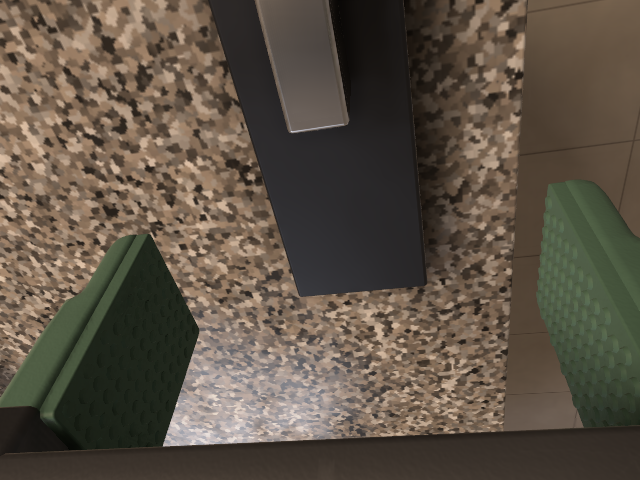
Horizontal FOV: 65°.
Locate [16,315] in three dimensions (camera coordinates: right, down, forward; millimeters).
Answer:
(-209, 52, 346)

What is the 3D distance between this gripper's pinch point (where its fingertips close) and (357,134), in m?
0.10

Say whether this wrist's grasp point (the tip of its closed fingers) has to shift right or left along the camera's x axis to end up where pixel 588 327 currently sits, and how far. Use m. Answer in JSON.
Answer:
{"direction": "right", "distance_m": 0.044}

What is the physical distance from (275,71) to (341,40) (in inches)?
1.20

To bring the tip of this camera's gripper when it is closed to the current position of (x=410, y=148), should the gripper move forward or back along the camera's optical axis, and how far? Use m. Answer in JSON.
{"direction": "forward", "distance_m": 0.084}

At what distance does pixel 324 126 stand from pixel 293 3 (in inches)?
1.60

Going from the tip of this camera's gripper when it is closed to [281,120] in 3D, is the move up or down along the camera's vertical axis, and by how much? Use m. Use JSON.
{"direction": "up", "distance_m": 0.057}

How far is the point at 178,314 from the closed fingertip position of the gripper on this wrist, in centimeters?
4.8

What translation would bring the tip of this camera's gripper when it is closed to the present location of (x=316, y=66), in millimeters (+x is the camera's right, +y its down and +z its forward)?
(-8, -62, 30)

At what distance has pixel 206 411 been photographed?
406 millimetres

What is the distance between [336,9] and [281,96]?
36mm

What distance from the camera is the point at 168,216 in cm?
28.3

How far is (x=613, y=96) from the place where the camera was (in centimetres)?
100.8

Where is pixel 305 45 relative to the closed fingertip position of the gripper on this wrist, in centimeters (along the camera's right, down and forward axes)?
(-1.2, -6.8, 2.6)

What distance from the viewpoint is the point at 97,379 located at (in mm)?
100

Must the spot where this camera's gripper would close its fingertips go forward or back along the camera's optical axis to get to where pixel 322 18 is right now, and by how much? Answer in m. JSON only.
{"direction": "forward", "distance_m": 0.021}

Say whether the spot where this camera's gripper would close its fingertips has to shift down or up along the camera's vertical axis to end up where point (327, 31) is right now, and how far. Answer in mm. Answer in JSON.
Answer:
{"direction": "up", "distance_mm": 71}

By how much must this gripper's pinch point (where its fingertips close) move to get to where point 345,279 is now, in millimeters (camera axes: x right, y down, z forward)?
(6, 14, 134)

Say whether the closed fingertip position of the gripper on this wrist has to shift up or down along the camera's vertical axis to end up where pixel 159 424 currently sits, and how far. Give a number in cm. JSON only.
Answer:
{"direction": "down", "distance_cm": 3.7}

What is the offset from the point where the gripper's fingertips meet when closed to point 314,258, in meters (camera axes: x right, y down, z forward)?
(-0.010, 0.002, 0.127)
